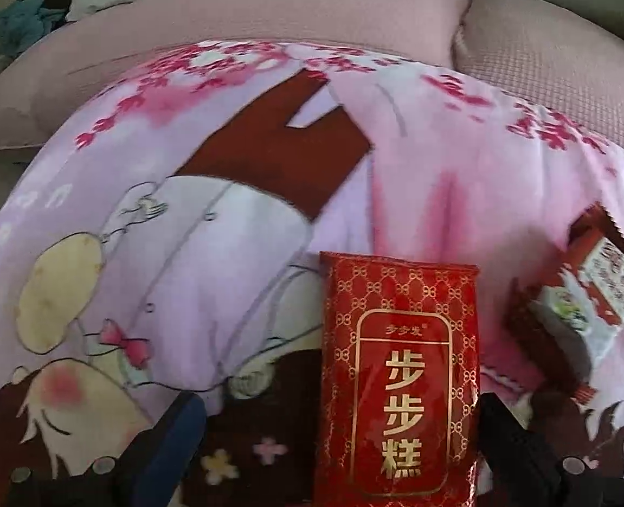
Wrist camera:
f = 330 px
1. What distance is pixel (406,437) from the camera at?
~0.085 metres
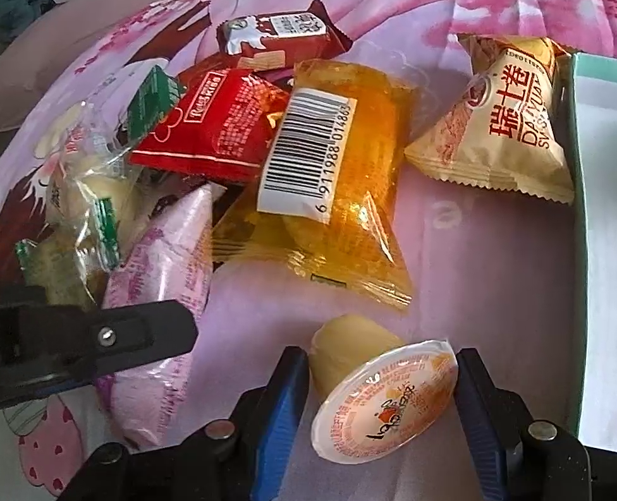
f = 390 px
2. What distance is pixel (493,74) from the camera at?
~0.125 metres
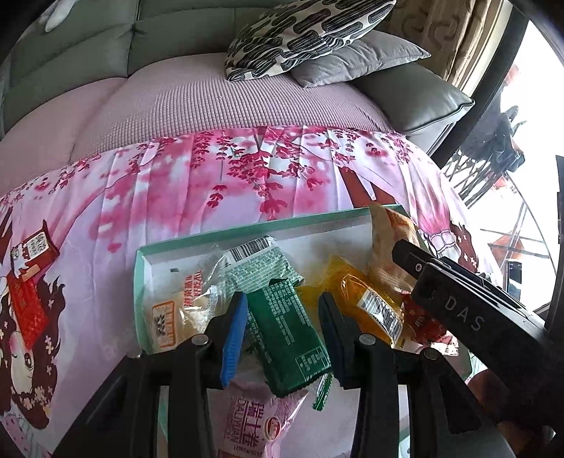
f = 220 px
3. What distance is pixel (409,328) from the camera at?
~0.161 metres
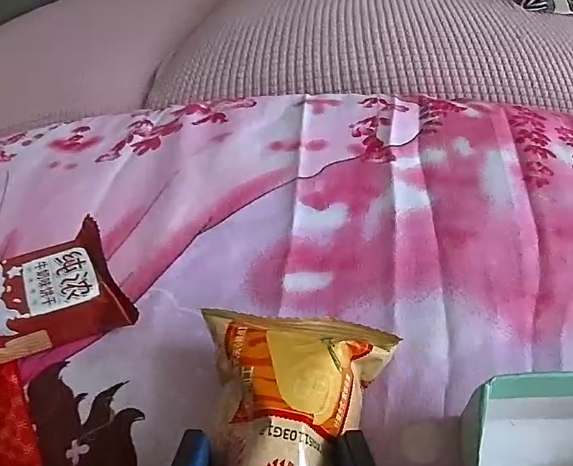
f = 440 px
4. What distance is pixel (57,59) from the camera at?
~0.482 metres
